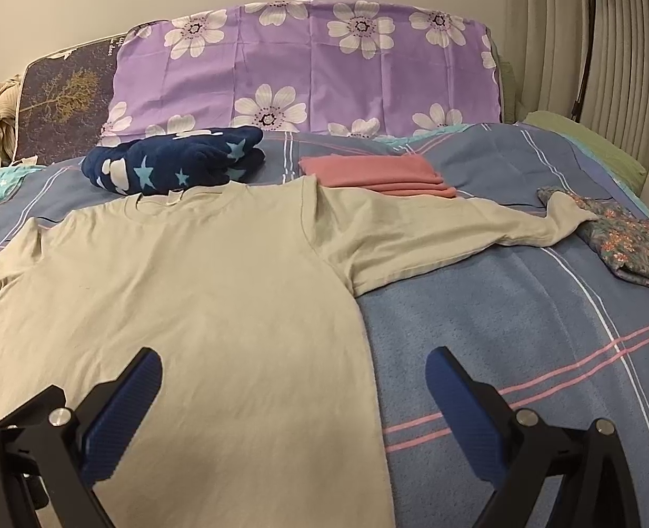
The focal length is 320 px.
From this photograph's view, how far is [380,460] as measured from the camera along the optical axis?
17.4 cm

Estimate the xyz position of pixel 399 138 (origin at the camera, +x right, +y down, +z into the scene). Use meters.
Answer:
(0.226, -0.362, 0.882)

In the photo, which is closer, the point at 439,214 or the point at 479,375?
the point at 479,375

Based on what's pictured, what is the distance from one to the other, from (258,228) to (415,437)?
0.276 metres

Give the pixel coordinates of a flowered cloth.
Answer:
(635, 250)

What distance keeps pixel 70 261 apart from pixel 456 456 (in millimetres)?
457

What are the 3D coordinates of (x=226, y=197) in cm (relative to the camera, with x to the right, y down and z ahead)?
(-13.7, -9.3, 43.3)

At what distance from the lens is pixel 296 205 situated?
394 millimetres

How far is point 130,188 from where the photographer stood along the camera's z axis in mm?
498

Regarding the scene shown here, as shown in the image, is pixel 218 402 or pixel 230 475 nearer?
pixel 230 475

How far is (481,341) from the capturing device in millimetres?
243

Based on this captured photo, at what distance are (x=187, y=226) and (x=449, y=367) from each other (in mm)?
358

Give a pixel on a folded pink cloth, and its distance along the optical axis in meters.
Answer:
(377, 176), 0.426 meters

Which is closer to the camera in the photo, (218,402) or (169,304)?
(218,402)

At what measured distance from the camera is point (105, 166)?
1.635 feet

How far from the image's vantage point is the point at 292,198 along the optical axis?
409mm

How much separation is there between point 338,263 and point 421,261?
8.5 cm

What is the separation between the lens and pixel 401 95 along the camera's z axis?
3.198 feet

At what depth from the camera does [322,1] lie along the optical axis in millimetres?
876
